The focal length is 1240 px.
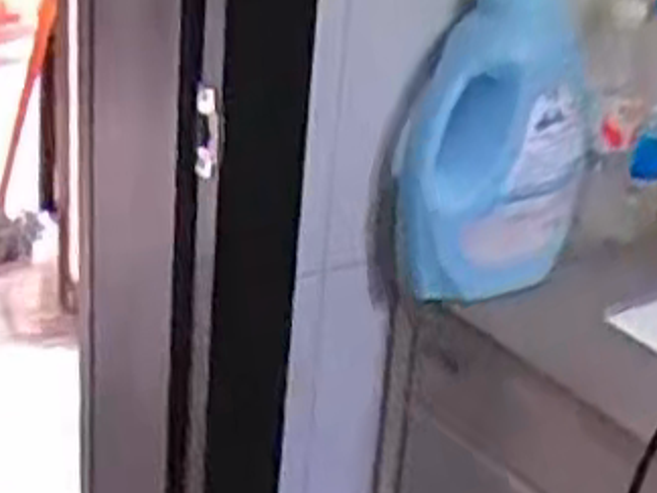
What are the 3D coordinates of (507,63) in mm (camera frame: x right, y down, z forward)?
(146, -148, 1008)

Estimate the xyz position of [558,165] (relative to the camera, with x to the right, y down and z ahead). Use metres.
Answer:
(0.196, -0.069, 1.052)

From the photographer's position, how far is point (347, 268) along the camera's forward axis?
1.08 meters

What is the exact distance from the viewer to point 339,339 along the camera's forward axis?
44.25 inches

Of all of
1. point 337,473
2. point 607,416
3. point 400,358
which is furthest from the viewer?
point 337,473

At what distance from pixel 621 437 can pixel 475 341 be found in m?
0.17

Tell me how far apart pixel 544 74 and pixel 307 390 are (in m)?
0.36

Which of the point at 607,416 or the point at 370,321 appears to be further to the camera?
the point at 370,321

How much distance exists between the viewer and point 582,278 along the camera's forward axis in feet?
3.68

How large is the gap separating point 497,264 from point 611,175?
145mm

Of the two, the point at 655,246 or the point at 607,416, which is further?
the point at 655,246

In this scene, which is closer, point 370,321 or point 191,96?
point 191,96

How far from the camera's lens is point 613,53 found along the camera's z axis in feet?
3.50

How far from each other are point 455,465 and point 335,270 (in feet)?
0.84

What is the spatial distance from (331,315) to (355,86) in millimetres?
215

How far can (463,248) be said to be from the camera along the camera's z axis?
1.02 m

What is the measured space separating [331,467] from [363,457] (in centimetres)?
3.4

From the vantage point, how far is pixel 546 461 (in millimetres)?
947

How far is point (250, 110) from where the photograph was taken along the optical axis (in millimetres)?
1031

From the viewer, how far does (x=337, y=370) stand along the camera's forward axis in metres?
1.15

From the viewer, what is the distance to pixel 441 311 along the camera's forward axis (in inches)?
40.87

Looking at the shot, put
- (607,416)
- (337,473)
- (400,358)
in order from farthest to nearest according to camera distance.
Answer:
(337,473), (400,358), (607,416)

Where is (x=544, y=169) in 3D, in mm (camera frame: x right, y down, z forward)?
(181, -65, 1039)
